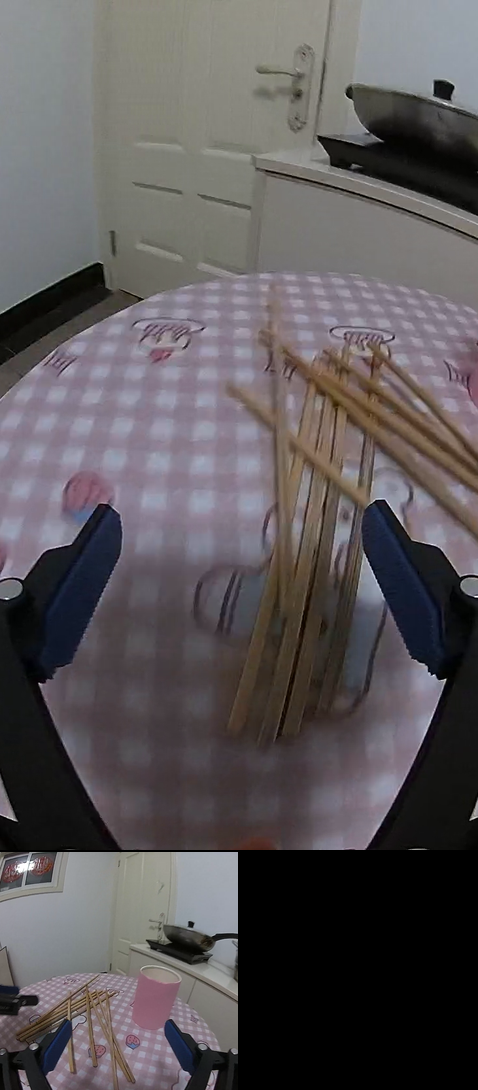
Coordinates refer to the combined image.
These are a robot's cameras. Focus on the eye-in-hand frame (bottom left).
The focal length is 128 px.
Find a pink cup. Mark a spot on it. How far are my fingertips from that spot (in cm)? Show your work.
Where the fingertips would meet: at (118, 1021), depth ≈ 12.9 cm
Pink cup: at (155, 1000), depth ≈ 20.9 cm
Forward = object depth − fingertip depth = 20.9 − 12.9 = 8.0 cm
Right of the fingertips ≈ 6.3 cm
Down from the fingertips ≈ -1.3 cm
Distance = √(forward² + right² + down²) = √(8.0² + 6.3² + (-1.3)²) = 10.3 cm
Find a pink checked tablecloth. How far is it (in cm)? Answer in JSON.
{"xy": [145, 1058], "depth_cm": 18.2}
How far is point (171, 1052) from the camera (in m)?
0.191
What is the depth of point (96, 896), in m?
1.312
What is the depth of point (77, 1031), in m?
0.222
